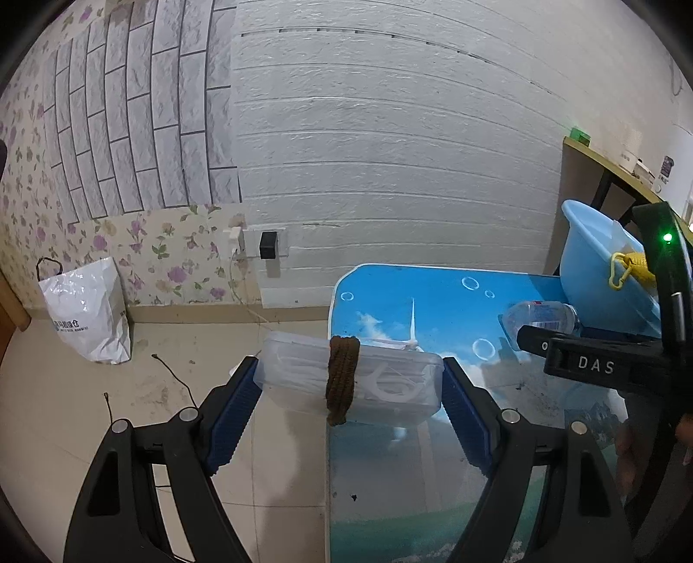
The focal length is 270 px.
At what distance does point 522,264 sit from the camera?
84.1 cm

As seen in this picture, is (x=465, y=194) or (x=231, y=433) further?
(x=465, y=194)

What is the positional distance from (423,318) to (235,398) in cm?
16.5

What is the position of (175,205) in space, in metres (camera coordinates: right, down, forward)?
(-0.434, -0.211, 0.543)

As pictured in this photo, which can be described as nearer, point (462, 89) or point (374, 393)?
point (374, 393)

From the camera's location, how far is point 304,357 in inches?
3.96

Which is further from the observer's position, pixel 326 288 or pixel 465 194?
pixel 326 288

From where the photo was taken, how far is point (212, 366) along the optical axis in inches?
28.50

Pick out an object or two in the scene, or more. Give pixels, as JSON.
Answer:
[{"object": "clear bottle", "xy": [541, 316]}, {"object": "brown hair tie", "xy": [342, 379]}, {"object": "blue basin", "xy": [593, 268]}, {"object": "clear plastic box", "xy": [389, 385]}]

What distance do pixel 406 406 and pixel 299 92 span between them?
56.1 centimetres

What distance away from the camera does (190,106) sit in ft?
1.27

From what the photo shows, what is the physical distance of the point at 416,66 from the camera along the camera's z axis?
39.5cm

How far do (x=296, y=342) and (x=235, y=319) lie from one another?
817 mm

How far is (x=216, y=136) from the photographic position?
45.3 centimetres

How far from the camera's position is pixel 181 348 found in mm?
750

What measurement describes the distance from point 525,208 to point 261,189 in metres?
0.76

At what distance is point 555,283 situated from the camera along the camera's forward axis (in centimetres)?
26.3

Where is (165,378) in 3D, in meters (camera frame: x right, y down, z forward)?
(-0.580, 0.282, 0.664)
